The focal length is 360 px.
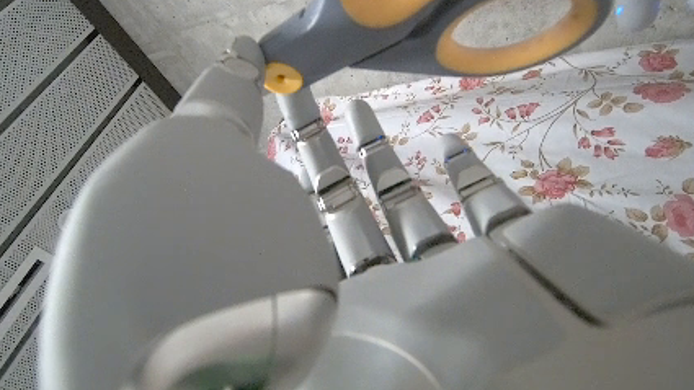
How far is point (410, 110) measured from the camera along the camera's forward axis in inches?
33.65

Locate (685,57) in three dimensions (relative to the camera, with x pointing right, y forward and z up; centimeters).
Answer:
(57.3, 65.2, 21.7)

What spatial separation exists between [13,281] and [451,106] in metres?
1.298

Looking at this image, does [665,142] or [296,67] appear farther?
[665,142]

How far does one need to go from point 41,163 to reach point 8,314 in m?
0.414

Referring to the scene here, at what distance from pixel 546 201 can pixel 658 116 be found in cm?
21.1

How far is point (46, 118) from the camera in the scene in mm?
1058

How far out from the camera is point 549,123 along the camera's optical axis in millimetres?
679

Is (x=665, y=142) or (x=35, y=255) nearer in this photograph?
(x=665, y=142)

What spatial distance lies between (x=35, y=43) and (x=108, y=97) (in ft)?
0.800

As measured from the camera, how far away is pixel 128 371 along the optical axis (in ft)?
0.126

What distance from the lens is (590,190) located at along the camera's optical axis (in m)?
0.594

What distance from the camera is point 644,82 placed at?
65.0 cm

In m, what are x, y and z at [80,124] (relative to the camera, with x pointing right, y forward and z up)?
(-0.891, 1.141, 0.216)

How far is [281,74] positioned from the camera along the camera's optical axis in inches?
4.90

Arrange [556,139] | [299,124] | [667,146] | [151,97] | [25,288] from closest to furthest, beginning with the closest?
[299,124], [667,146], [556,139], [25,288], [151,97]

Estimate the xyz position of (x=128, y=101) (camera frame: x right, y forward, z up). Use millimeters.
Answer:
(-809, 1268, 317)

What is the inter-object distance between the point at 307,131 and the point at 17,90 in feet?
4.291

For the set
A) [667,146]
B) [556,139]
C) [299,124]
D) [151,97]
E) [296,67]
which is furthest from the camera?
[151,97]

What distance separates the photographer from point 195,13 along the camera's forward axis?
109.4cm

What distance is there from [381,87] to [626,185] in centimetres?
63.6

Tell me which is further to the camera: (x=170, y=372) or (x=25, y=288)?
(x=25, y=288)

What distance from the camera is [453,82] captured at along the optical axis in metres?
0.867
